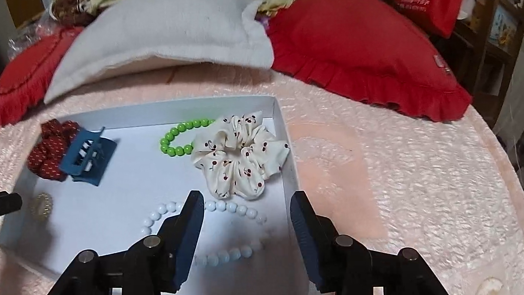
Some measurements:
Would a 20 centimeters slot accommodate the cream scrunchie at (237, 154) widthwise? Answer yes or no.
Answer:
yes
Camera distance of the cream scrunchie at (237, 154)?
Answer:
20.5 centimeters
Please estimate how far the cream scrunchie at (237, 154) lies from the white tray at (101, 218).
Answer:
15.6 centimeters
